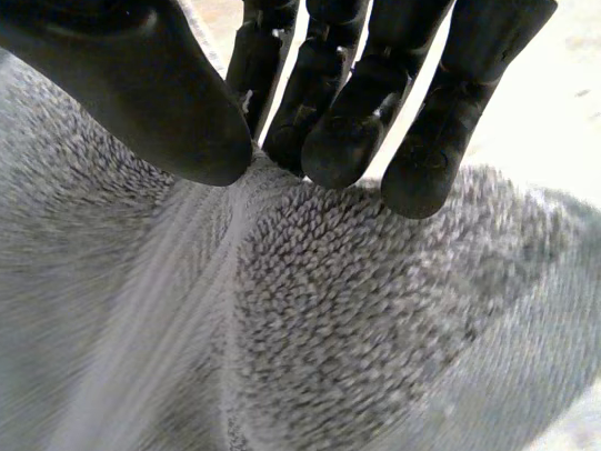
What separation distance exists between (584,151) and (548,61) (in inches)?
6.85

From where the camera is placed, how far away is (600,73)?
0.732 m

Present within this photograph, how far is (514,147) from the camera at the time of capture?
676mm

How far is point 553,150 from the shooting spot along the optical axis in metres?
0.677

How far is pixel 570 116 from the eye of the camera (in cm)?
70.2

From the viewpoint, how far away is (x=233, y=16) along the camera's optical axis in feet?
2.572

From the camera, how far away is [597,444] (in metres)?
0.403

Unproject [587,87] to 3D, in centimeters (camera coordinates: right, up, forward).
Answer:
(46.2, 22.4, 72.3)

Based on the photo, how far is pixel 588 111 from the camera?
0.706 meters

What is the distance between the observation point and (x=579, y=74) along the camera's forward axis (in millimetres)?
731

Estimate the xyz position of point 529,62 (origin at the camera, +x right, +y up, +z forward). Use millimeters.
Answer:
(380, 271, 739)

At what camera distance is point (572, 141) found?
0.683m

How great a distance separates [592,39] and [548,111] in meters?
0.178

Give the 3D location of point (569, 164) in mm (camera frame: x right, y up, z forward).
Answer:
(399, 90, 667)
